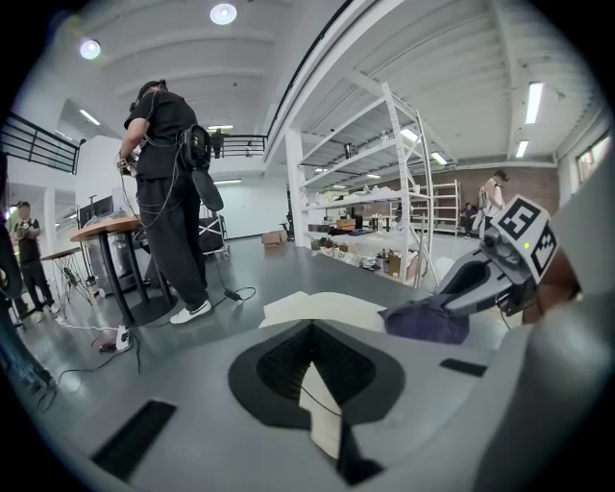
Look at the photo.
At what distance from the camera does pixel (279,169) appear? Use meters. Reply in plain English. From where the picture was taken, pixel (279,169) is about 4.71 metres away.
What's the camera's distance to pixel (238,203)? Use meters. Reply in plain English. The photo places pixel (238,203) at a depth of 5.16 metres.
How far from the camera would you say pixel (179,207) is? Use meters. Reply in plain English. The estimated depth of pixel (179,207) from the camera is 0.69 metres.
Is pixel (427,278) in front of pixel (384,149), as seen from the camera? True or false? False
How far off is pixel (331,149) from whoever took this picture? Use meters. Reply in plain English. From the viewpoint of this photo, pixel (331,149) is 1.91 metres away.
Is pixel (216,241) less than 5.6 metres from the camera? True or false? True
